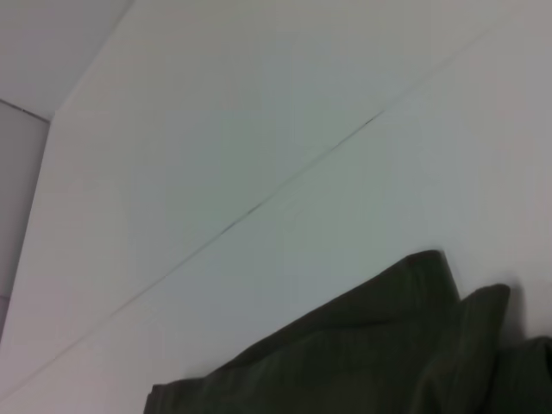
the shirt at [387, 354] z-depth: 0.25 m
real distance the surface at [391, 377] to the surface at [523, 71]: 0.16 m
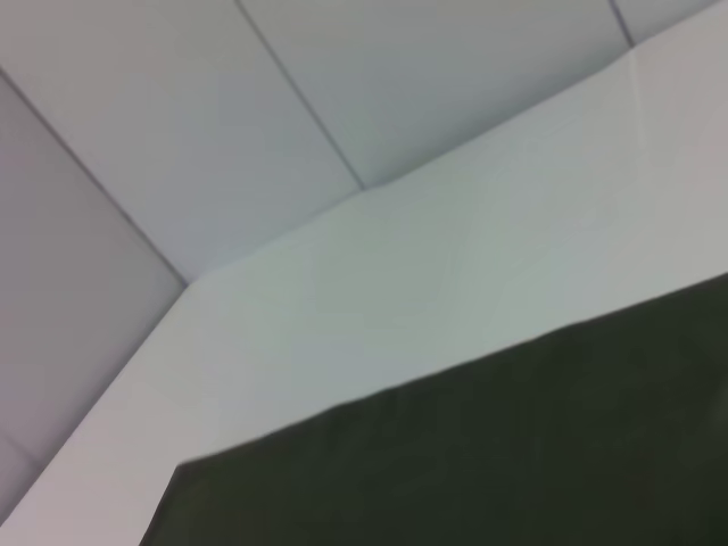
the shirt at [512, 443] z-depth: 0.41 m
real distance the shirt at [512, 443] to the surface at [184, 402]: 0.49 m
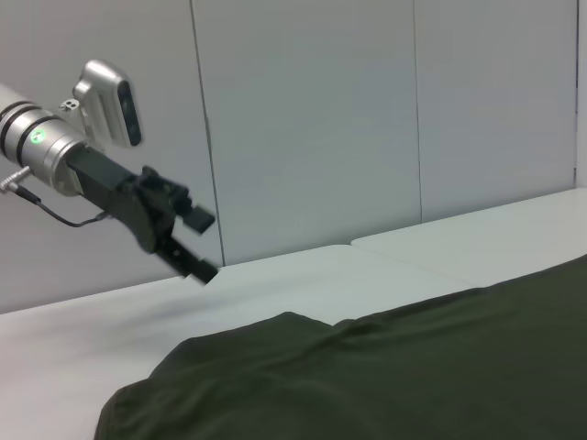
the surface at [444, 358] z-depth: 0.48 m
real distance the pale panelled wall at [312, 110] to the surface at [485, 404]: 0.60 m
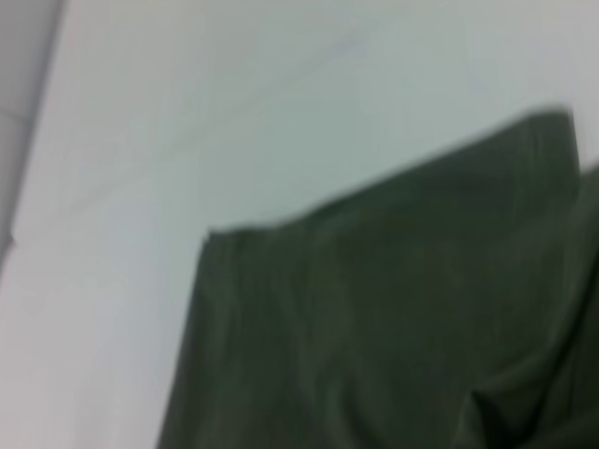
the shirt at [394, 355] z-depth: 0.30 m
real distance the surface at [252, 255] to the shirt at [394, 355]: 0.15 m
